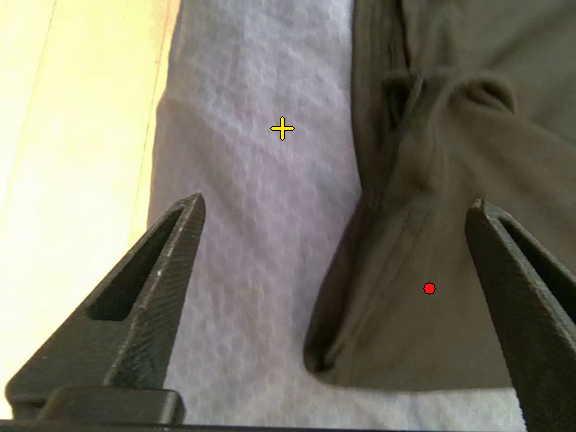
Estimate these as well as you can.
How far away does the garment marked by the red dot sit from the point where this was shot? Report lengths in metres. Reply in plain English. 0.189 m.
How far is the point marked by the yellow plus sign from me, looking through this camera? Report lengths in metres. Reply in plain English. About 0.201 m.
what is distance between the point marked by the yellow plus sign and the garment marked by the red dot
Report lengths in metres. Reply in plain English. They're about 0.109 m apart.
